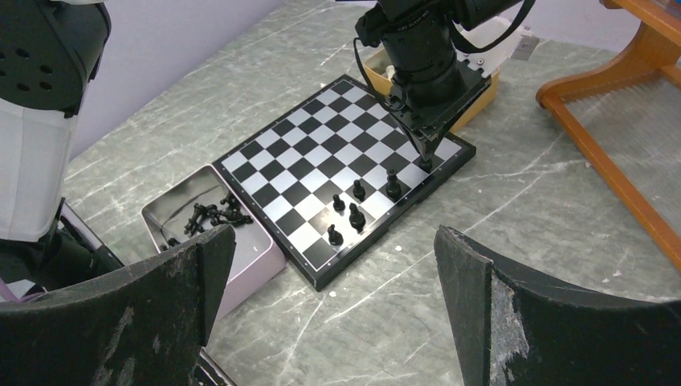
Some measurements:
Input: Would you say the chequered board @ (x=334, y=144) is less than 60 centimetres from the gripper's fingertips? (Y/N)
Output: Y
Input: How far in front of the end effector tip, along its axis, is the black pawn @ (x=334, y=235), in centimetres? Answer in a sentence.
Output: Along the gripper's pointing direction, the black pawn @ (x=334, y=235) lies ahead of the fingertips by 14.6 centimetres.
